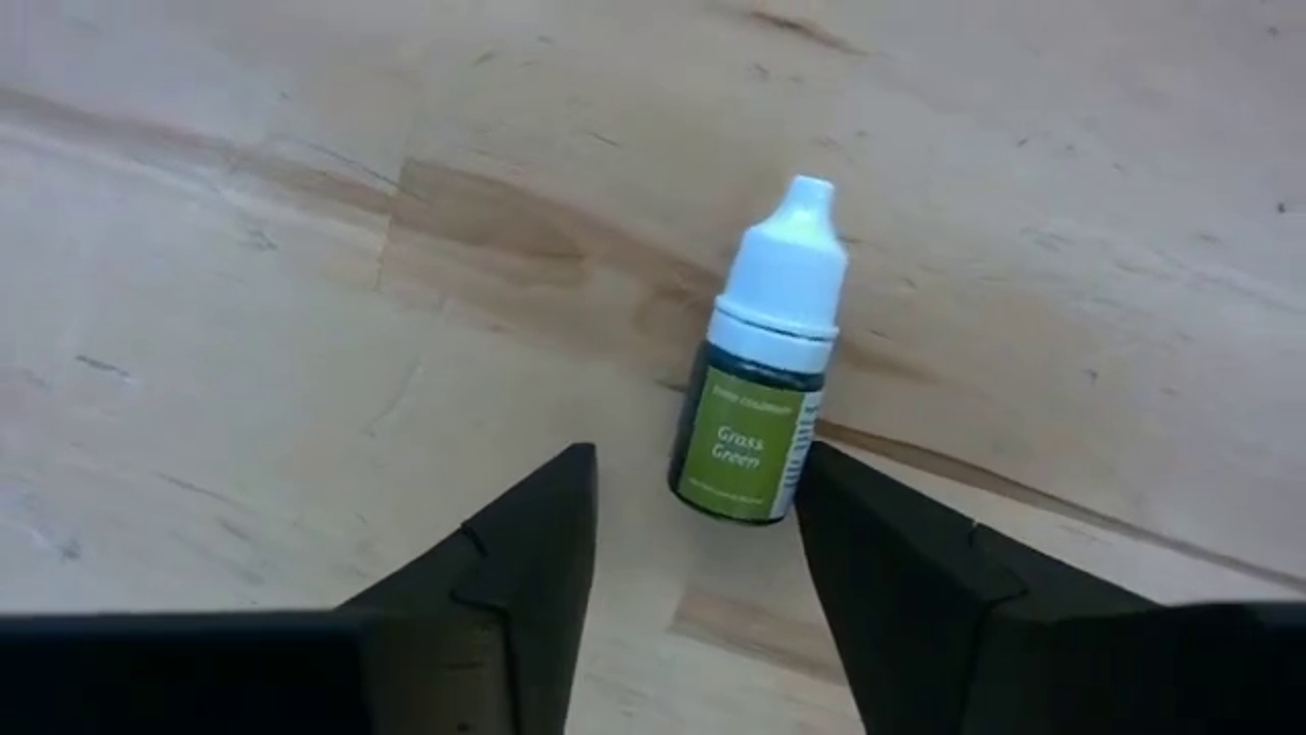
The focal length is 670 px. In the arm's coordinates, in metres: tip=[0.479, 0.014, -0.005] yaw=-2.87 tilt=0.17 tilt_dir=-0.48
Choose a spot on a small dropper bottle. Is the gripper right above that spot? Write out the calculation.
Small dropper bottle: at (754, 399)
Going straight down, the gripper lands at: (713, 476)
Gap right in the image: about 0.005 m
Gap up in the image: about 0.017 m
Image right, in the arm's axes = (cos(yaw), sin(yaw)) = (cos(-2.87), sin(-2.87)) = (-0.963, -0.268)
Image up, in the arm's axes = (-sin(yaw), cos(yaw)) = (0.268, -0.963)
Move = gap right * image right + gap up * image up = 0.005 * (-0.963, -0.268) + 0.017 * (0.268, -0.963) = (0.000, -0.018) m
Goal = tip + move = (0.479, 0.014) + (0.000, -0.018) = (0.479, -0.004) m
Distance to move = sqrt(0.000^2 + (-0.018)^2) = 0.018 m
Lined up (within 0.02 m)? 0.018 < 0.02, so yes
